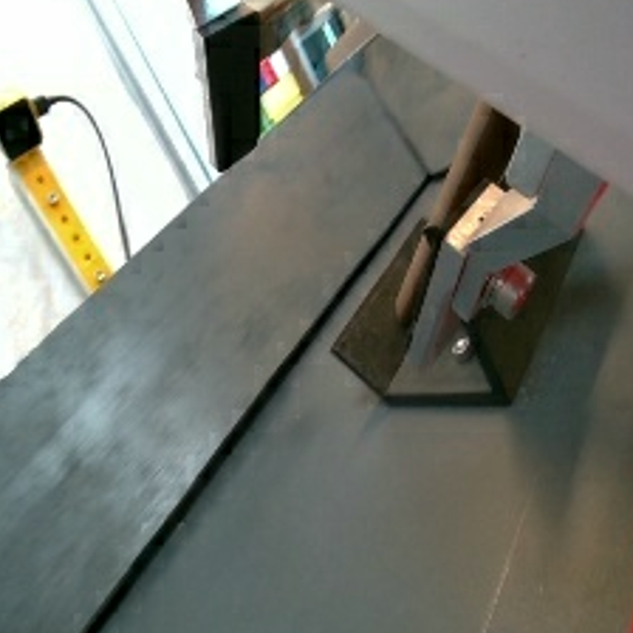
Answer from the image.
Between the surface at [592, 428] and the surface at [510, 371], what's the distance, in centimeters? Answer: roughly 4.2 cm
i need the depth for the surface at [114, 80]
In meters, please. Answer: roughly 0.556 m
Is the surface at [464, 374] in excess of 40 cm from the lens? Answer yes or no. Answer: no
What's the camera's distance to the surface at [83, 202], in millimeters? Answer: roughly 529 mm
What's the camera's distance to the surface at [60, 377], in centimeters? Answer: roughly 38.6 cm
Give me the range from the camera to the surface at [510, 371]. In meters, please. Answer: roughly 0.211 m
